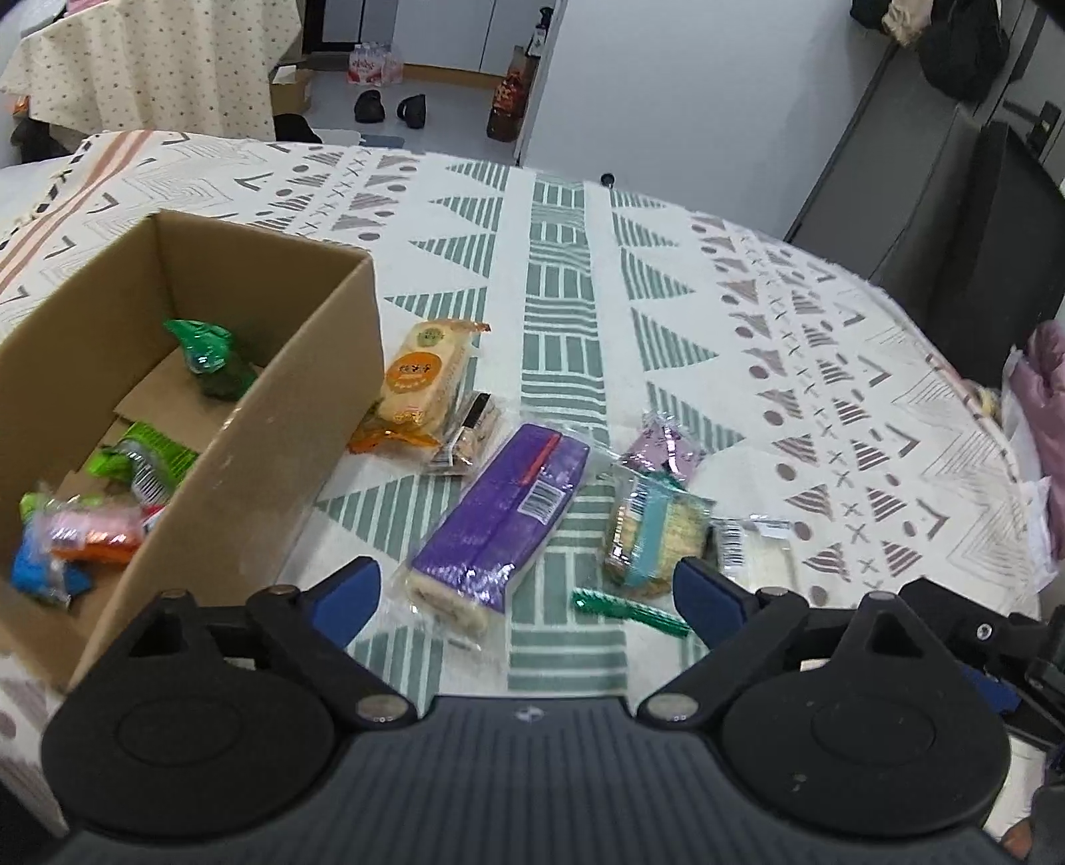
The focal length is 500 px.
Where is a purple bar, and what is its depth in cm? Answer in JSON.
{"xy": [504, 518], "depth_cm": 22.3}
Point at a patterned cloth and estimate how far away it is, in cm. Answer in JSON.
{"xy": [623, 305], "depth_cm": 38.2}
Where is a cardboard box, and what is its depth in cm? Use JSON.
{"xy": [168, 265], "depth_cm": 21.9}
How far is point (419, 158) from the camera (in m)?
0.477
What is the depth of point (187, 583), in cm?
11.9
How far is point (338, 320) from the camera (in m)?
0.180
